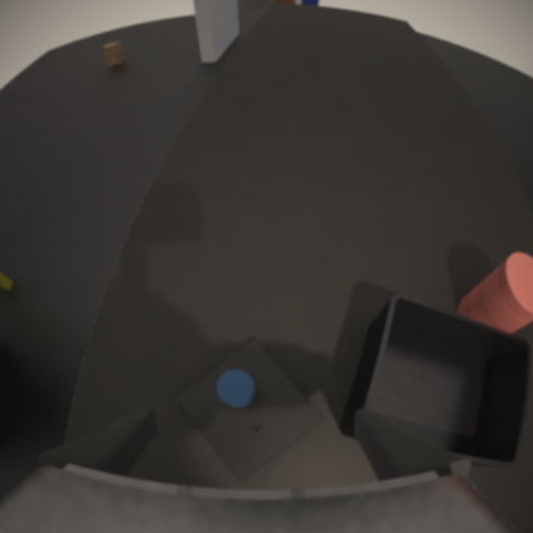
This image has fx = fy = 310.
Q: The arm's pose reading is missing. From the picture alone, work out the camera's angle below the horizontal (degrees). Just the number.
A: 60
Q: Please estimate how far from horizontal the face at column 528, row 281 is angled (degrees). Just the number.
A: 0
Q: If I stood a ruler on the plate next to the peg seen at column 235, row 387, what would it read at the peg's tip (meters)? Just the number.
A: 0.022
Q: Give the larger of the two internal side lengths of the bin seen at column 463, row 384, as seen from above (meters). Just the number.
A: 0.123
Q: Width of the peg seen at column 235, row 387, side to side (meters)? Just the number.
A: 0.025
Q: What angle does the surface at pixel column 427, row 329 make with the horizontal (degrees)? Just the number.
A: 90
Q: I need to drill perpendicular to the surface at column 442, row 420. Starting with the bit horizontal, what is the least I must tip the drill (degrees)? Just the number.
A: 90
